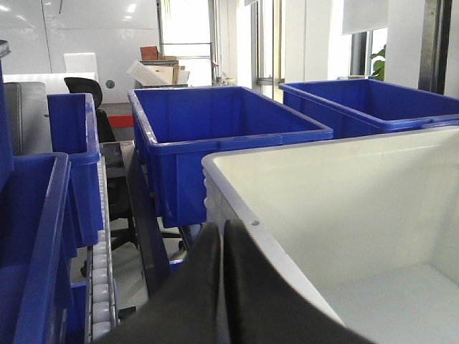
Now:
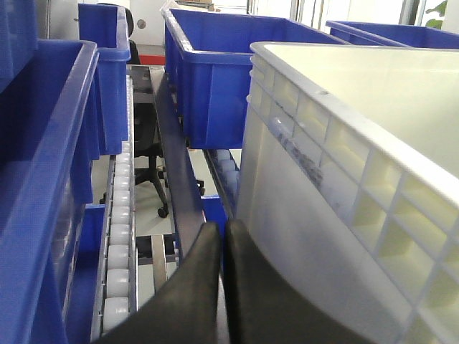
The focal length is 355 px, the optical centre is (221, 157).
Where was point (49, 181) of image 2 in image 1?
[36, 333]
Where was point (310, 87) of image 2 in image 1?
[246, 215]
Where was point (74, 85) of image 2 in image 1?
[51, 214]
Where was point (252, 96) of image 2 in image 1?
[207, 201]
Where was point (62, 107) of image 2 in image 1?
[41, 242]
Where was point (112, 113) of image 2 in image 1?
[87, 208]
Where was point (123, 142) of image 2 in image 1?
[99, 232]
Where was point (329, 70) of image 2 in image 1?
[271, 169]
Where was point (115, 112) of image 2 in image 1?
[89, 207]
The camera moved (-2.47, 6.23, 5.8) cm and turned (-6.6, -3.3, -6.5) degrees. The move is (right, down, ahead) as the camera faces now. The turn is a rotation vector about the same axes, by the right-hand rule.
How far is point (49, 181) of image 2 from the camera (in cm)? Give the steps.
Same point in image 1: (36, 333)
Lens distortion: small
Corrected for the turn = (36, 333) rotated by (6.6, 3.3, 6.5) degrees = (54, 262)
Disparity in y = 262 − 181 = 81 px
Pixels from centre = 262 − 157 = 105 px
Depth = (focal length × move down − pixels from centre × move ahead) ÷ disparity = (355 × 6.23 − 105 × 5.8) ÷ 81 = (2211.65 − 609) ÷ 81 = 1602.65 ÷ 81 = 19.8 cm
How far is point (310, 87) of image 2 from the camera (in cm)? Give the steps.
Same point in image 1: (246, 215)
Lens distortion: small
Corrected for the turn = (246, 215) rotated by (6.6, 3.3, 6.5) degrees = (262, 177)
Disparity in y = 177 − 87 = 90 px
Pixels from centre = 177 − 157 = 20 px
Depth = (focal length × move down − pixels from centre × move ahead) ÷ disparity = (355 × 6.23 − 20 × 5.8) ÷ 90 = (2211.65 − 116) ÷ 90 = 2095.65 ÷ 90 = 23.3 cm
